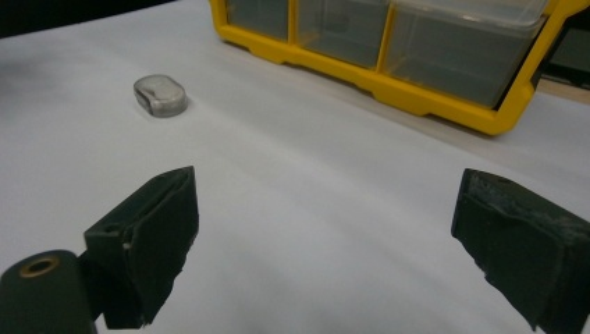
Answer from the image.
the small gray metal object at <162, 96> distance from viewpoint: 29.8 cm
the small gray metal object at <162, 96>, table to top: 1.9 cm
